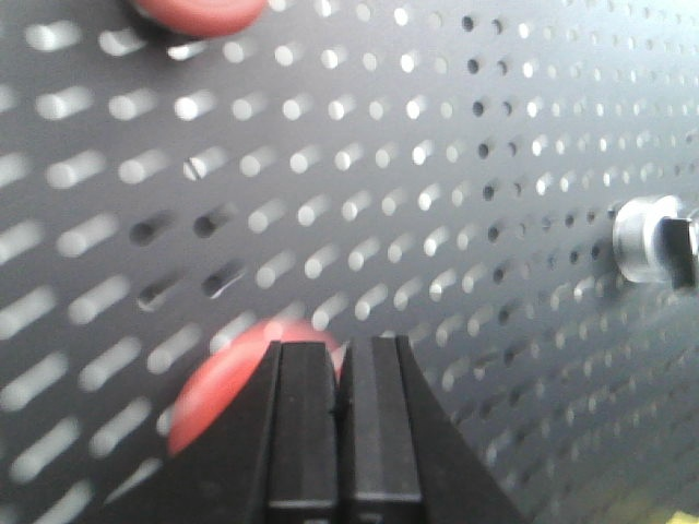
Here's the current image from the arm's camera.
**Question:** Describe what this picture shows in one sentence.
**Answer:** A dark gripper points at a dark grey perforated panel with red rounded objects on it, a shiny silver and black fitting at the right, and a bit of yellow in the bottom right corner.

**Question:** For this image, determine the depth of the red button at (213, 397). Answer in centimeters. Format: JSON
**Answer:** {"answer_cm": 14.0}

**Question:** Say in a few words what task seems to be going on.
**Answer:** Reaching toward a perforated panel, perhaps to press or grasp a red rounded object

